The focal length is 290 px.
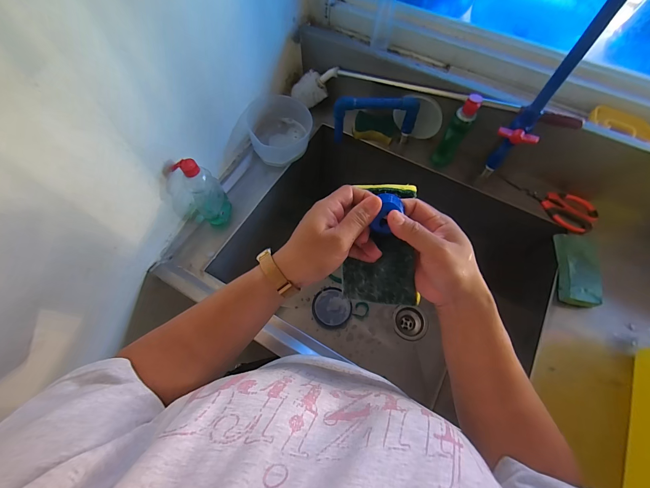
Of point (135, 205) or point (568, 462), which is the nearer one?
point (568, 462)

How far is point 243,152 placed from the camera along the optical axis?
2.184 feet

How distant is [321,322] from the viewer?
887 mm

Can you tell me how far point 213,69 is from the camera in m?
0.504

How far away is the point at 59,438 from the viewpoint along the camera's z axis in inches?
7.13

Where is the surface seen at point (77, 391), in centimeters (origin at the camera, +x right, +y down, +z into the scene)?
(-21.2, 12.7, 24.8)

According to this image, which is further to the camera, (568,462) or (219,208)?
(219,208)

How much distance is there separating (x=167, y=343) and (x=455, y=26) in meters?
0.780

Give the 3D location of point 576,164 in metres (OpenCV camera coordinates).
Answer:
(0.564, -0.178, 0.647)

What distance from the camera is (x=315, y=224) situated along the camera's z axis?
279mm

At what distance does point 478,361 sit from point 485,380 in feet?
0.061

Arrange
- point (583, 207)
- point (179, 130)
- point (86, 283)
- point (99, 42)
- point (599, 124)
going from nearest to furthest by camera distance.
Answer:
point (99, 42) → point (86, 283) → point (179, 130) → point (599, 124) → point (583, 207)

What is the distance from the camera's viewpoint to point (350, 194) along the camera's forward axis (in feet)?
1.014

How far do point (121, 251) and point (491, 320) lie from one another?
0.532 meters

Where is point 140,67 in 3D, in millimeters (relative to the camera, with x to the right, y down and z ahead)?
(-246, -235, 386)

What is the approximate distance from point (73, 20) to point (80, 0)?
0.021 meters

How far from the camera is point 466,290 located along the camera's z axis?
28.2 cm

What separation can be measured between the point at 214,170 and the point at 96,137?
23.7cm

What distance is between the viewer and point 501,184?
0.664 m

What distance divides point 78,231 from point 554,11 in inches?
39.51

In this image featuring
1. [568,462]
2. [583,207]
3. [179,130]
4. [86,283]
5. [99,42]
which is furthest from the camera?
[583,207]

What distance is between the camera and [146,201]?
480 mm

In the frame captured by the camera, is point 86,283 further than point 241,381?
Yes
